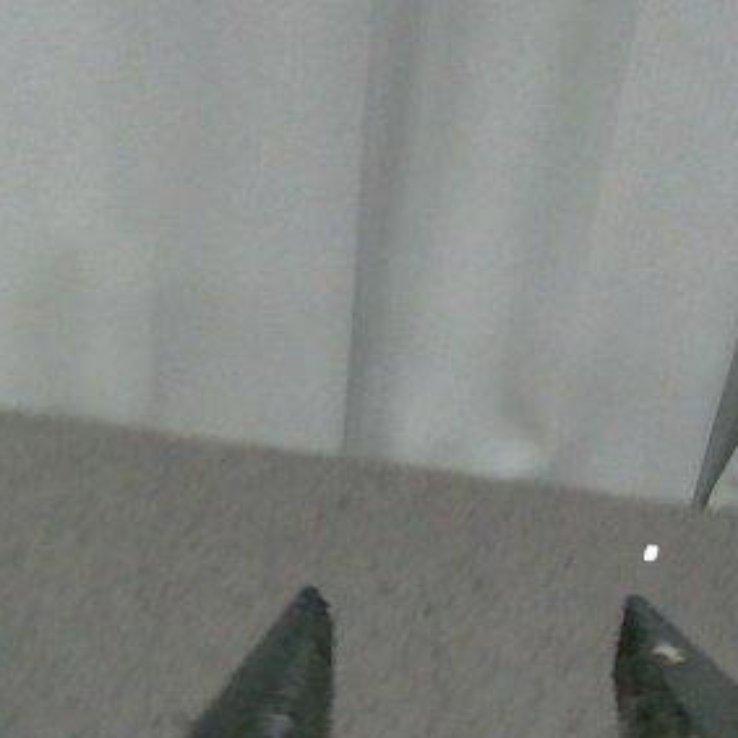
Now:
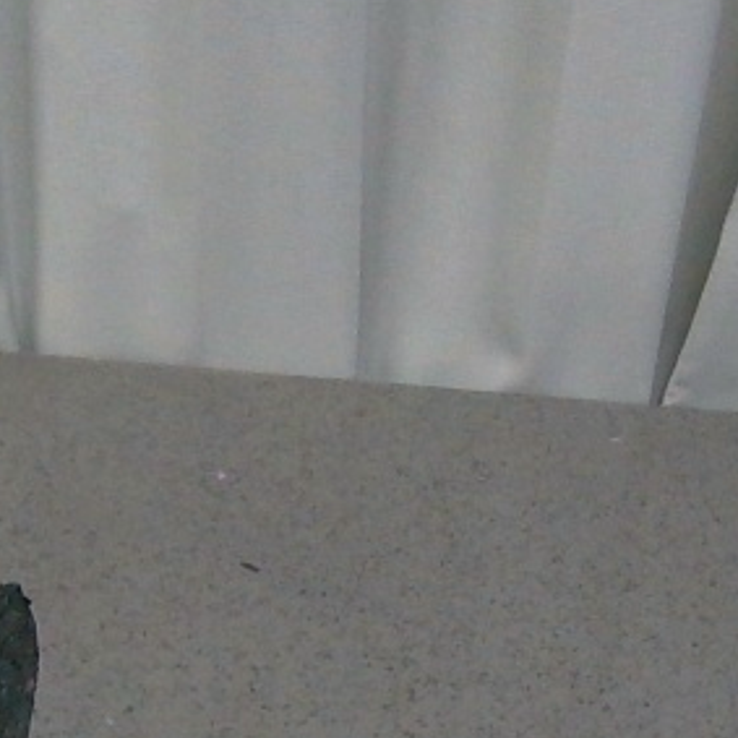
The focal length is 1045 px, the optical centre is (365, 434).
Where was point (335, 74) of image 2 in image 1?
[328, 95]
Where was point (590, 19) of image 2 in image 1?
[657, 44]
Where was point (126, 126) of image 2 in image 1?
[69, 144]
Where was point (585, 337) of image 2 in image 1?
[620, 425]
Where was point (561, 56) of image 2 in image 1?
[617, 87]
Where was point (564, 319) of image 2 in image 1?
[597, 403]
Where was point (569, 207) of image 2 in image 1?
[613, 272]
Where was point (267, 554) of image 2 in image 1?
[209, 705]
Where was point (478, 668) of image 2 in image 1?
out of view
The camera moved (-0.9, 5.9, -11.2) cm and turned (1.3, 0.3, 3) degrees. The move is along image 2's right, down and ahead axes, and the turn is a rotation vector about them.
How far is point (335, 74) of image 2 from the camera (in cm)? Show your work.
Match in image 1: (328, 95)
Lens distortion: small
Without the rotation = (328, 95) rotated by (-1.3, -0.3, -3) degrees = (306, 123)
Disparity in y = 123 − 74 = 49 px
Pixels from centre = 123 − 434 = -311 px
Depth = (focal length × move down − pixels from centre × move ahead) / disparity = (1045 × 5.9 − (-311) × (-11.2)) / 49 = (6165.5 − 3483.2) / 49 = 2682.3 / 49 = 54.7 cm
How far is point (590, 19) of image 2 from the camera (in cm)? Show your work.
Match in image 1: (657, 44)
Lens distortion: small
Without the rotation = (657, 44) rotated by (-1.3, -0.3, -3) degrees = (629, 57)
Disparity in x = 629 − 590 = 39 px
Pixels from centre = 629 − 365 = 264 px
Depth = (focal length × move right − pixels from centre × move ahead) / disparity = (1045 × (-0.9) − 264 × (-11.2)) / 39 = (-940.5 − (-2956.8)) / 39 = 2016.3 / 39 = 51.7 cm
